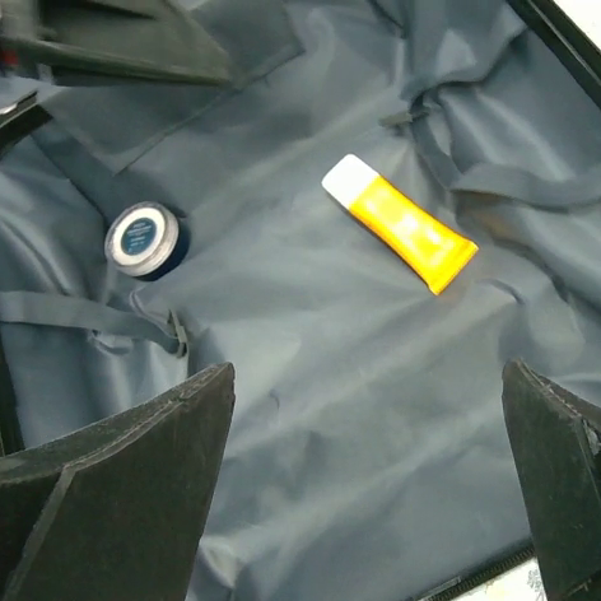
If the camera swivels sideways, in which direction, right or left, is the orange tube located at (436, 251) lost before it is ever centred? Left.
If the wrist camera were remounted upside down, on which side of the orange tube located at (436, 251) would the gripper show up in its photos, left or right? Right.
